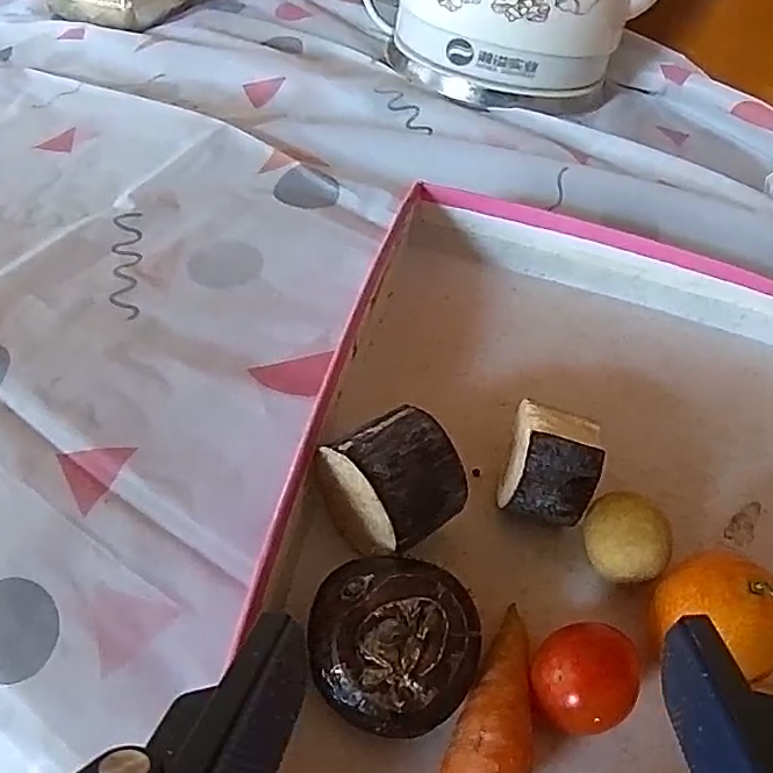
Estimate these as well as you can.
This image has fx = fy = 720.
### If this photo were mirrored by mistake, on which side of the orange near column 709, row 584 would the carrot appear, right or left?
Right.

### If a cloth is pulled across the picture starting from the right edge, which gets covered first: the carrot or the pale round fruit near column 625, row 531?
The pale round fruit.

